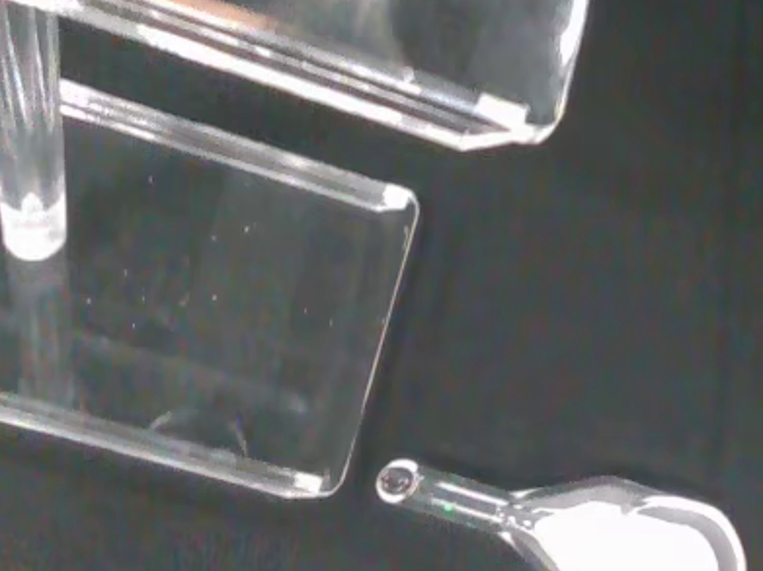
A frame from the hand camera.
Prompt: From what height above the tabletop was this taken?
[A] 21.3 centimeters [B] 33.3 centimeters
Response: [B] 33.3 centimeters

